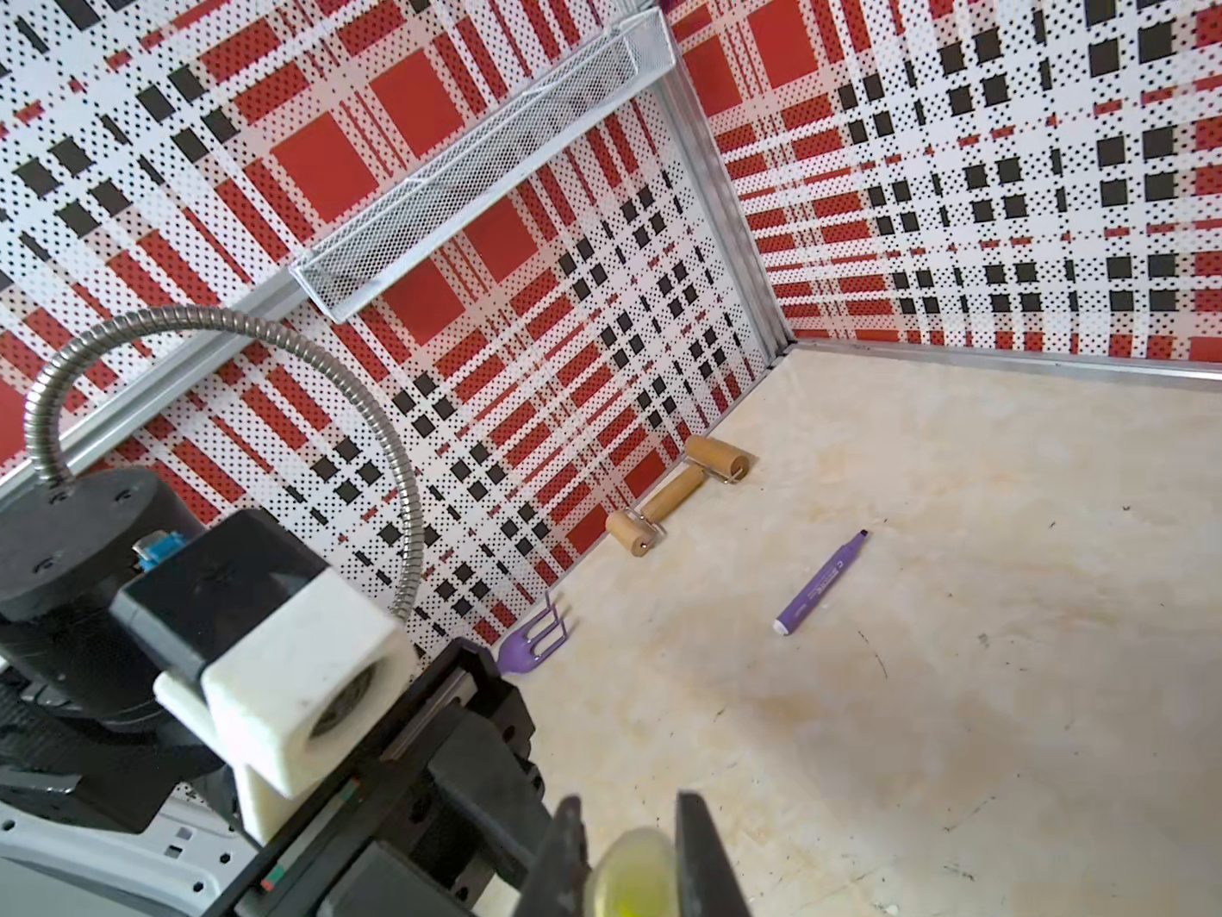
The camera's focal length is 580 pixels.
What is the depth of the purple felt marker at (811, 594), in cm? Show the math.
Actual size ≈ 12.4 cm
Edge pixels: (778, 633), (866, 530)
Size in pixels = √((866 - 778)² + (633 - 530)²) = 135 px
Depth = focal length · actual size / size in pixels = 580 · 12.4 / 135 = 53.3 cm
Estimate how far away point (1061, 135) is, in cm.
48.2
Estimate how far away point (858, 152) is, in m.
0.62
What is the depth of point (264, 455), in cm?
60.5
